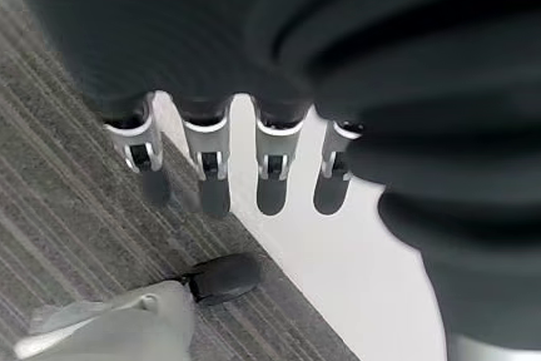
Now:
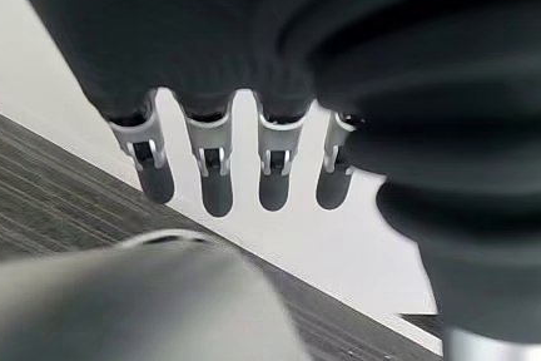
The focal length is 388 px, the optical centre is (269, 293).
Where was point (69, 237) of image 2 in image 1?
[122, 198]
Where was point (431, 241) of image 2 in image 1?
on the gripper
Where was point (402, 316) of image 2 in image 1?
out of view
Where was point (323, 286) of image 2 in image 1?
[349, 339]
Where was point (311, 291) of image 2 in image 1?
[334, 338]
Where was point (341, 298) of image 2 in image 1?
[362, 358]
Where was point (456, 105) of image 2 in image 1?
on the gripper
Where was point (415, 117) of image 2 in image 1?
on the gripper
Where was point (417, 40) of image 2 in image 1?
on the gripper
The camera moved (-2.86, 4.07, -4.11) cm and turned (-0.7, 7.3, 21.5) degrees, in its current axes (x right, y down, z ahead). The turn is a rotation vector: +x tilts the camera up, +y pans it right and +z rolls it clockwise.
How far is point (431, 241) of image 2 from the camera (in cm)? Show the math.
Match in image 1: it moves with the camera, so can't triangulate
Estimated depth ≈ 5.8 cm
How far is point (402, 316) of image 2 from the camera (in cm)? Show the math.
Match in image 1: out of view, so can't triangulate
Estimated depth ≈ 59.3 cm
